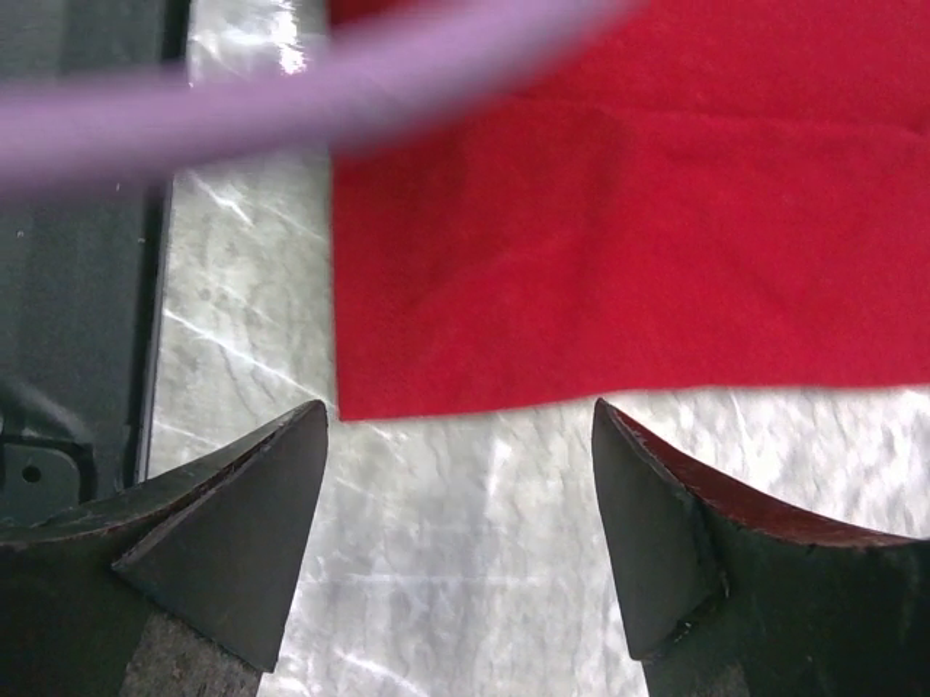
<question>How far do I need to slide sideways to line up with the red cloth seen at (695, 209)? (Unit: meters)</question>
<answer>0.087 m to the right.</answer>
<question>Would moving the gripper 0.066 m in its pointing direction leave it still before the red cloth seen at (695, 209)? Write 1 for yes and 0 for no.</question>
<answer>1</answer>
